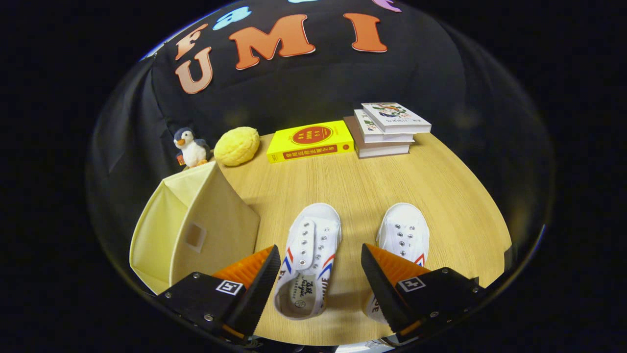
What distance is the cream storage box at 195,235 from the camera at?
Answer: about 13.2 cm
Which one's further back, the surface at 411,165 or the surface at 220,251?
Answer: the surface at 411,165
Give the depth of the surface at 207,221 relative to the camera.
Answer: about 15.8 cm
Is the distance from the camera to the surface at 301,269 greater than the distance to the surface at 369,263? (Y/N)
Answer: Y
